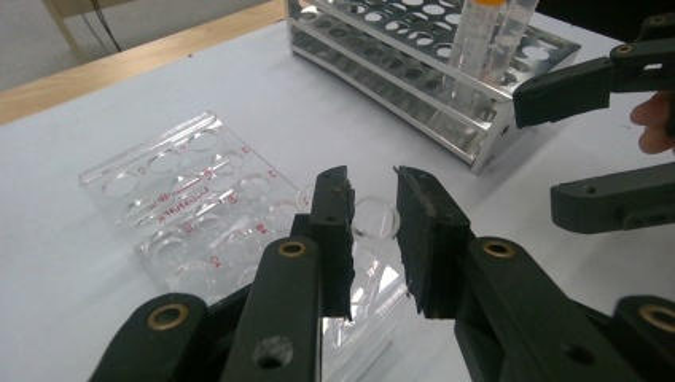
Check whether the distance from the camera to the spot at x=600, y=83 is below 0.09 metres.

No.

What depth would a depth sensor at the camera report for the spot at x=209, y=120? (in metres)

The spot at x=209, y=120 has a depth from the camera of 0.203 metres.

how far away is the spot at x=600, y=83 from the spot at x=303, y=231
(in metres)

A straight line from the spot at x=303, y=231 to the spot at x=600, y=83 would be 0.157 metres long.

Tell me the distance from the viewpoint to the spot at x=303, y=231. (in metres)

Along the camera's viewing axis, the spot at x=303, y=231 is 0.090 metres out.

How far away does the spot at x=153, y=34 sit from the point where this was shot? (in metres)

The spot at x=153, y=34 sits 1.844 metres from the camera.

